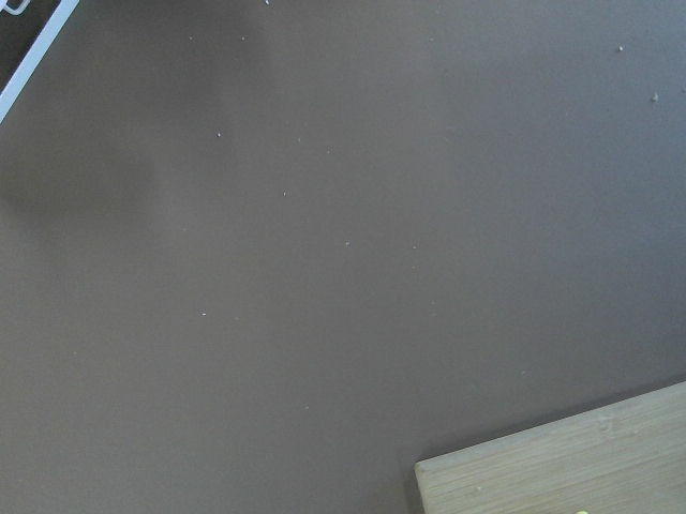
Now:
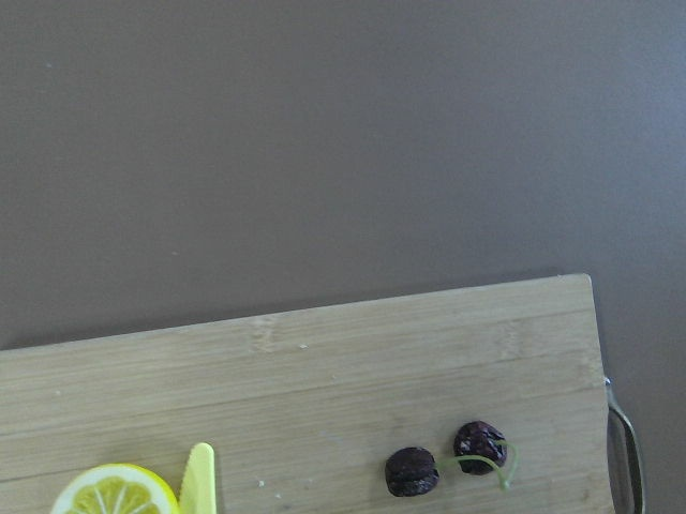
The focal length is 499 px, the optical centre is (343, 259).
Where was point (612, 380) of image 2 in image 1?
out of view
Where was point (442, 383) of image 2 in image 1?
out of view
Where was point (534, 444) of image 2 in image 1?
out of view
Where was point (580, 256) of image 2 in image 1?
out of view
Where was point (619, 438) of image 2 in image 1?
out of view
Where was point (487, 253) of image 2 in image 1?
out of view
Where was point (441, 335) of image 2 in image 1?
out of view
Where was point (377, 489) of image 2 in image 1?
out of view
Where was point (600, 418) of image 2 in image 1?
out of view
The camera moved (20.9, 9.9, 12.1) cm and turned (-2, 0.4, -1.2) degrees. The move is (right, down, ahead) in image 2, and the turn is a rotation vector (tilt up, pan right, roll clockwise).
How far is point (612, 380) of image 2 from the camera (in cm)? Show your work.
Same point in image 1: out of view, so can't triangulate
Estimated depth ≈ 29.2 cm
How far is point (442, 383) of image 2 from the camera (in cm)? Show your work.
Same point in image 1: out of view, so can't triangulate
Estimated depth ≈ 26.7 cm
